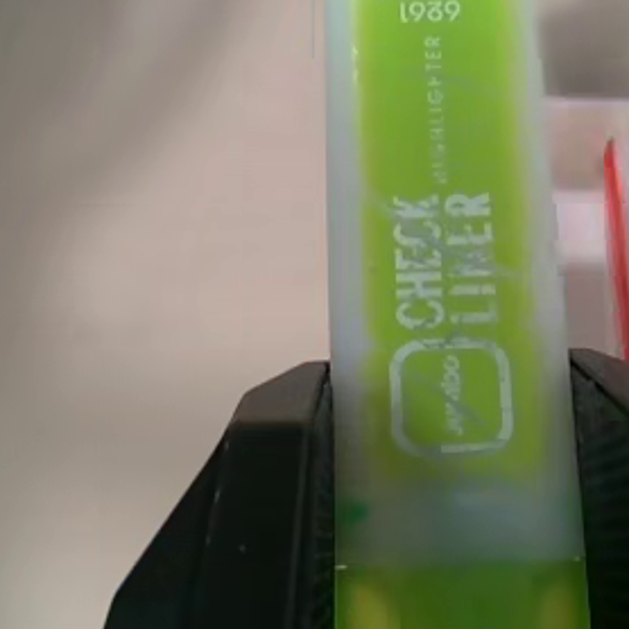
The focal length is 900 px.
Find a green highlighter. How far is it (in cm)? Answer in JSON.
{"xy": [449, 290], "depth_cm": 9.0}
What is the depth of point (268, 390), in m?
0.089
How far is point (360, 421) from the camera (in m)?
0.087
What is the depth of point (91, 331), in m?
0.161
